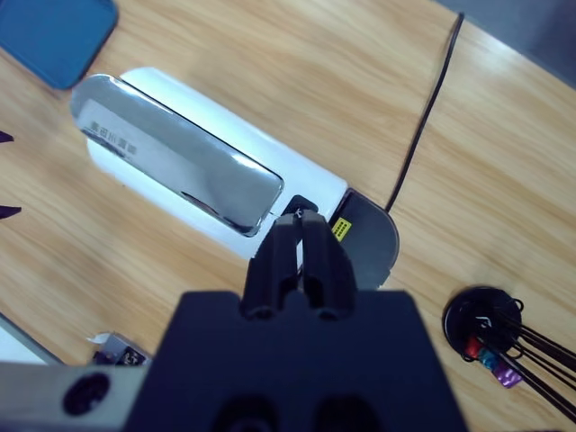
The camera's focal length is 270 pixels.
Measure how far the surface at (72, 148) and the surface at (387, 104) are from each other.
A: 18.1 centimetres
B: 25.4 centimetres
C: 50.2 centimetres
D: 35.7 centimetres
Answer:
C
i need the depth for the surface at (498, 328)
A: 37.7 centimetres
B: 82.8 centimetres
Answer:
A
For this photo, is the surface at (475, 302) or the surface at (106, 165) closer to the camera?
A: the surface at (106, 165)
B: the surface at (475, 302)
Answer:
A
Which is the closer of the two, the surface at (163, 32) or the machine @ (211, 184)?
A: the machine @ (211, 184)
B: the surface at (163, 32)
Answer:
A
